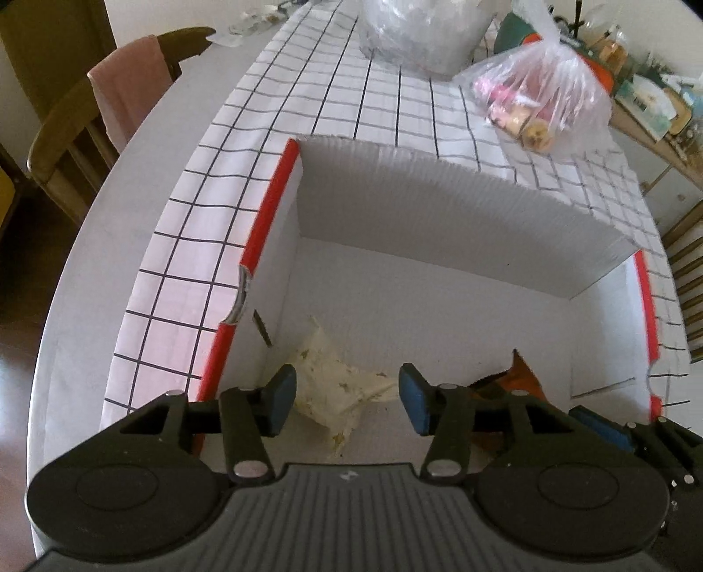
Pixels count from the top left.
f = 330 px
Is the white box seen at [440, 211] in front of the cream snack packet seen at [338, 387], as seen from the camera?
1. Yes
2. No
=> 2
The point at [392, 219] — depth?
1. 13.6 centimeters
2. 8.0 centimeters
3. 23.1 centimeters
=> 3
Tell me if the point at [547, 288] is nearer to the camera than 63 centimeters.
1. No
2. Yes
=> 2
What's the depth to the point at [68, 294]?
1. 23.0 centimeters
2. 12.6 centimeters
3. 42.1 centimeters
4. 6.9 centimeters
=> 1
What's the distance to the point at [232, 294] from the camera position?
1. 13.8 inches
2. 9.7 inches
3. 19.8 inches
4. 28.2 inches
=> 2
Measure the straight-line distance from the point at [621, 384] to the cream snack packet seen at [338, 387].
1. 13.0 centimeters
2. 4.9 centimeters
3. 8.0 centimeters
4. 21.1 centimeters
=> 4
